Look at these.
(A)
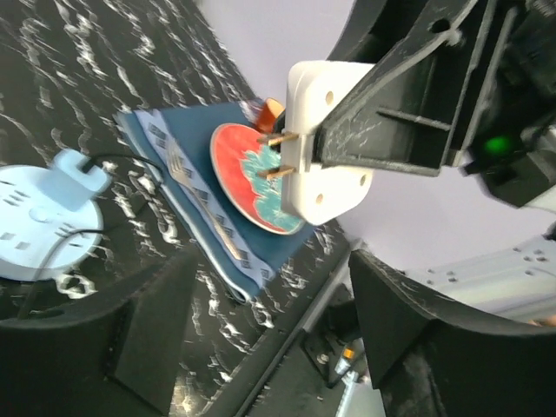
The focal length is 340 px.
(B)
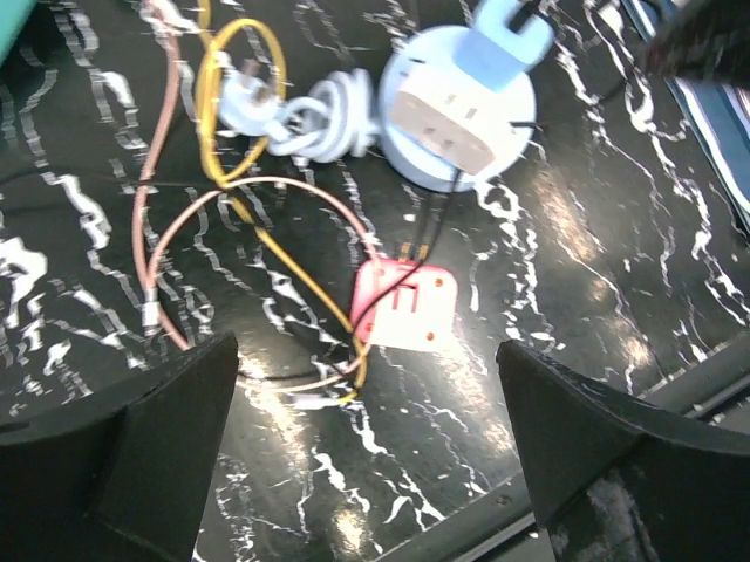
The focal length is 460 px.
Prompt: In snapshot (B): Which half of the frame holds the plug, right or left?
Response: Left.

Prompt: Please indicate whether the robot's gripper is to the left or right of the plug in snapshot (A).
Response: Right.

